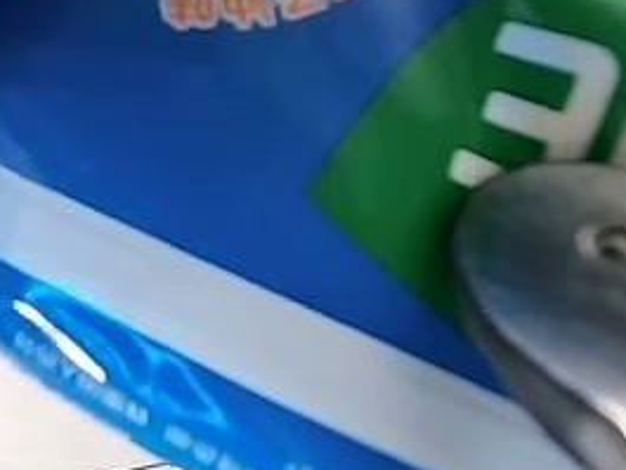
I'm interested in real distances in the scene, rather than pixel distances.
I want to know how far the spot at (313,187) is from the spot at (135,393). Answer in a sentence.
The real-world distance between the spot at (313,187) and the spot at (135,393) is approximately 1.1 inches.

Give the depth of the spot at (135,393) relative to the camera. Answer in a sentence.
The depth of the spot at (135,393) is 3.1 inches.

Give an estimate of the distance between the spot at (46,22) and the spot at (338,140). Answer in a sentence.
Measured in 3D, the distance from the spot at (46,22) to the spot at (338,140) is 1.4 inches.

If I'm looking through this camera, how far away is the spot at (313,187)? Answer in a sentence.
In camera coordinates, the spot at (313,187) has a depth of 3.2 inches.

What's the distance between the spot at (88,360) and the spot at (461,46)? Answer in a sentence.
Measured in 3D, the distance from the spot at (88,360) to the spot at (461,46) is 2.1 inches.

I'd like the distance from the camera to the spot at (461,46). Answer in a sentence.
Measured from the camera, the spot at (461,46) is 3.4 inches away.

